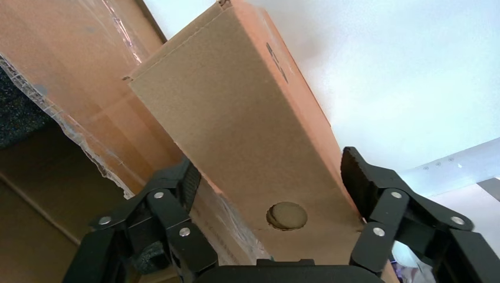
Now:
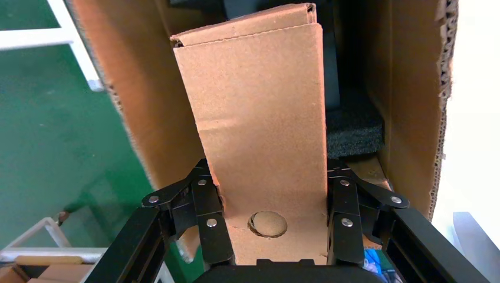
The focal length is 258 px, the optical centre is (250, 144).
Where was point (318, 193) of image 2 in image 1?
moved
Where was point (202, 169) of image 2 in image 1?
on the gripper
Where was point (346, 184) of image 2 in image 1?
on the gripper
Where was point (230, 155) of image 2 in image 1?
moved
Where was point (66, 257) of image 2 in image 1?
out of view
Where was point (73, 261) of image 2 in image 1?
out of view
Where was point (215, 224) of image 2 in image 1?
on the gripper
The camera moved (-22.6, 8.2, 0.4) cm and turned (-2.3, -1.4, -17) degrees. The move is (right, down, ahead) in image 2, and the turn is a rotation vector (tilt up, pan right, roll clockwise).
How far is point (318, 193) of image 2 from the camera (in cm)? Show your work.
Match in image 1: it moved, so can't triangulate
Depth ≈ 12.3 cm
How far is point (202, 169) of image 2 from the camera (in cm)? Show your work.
Match in image 1: it moves with the camera, so can't triangulate
Depth ≈ 14.5 cm
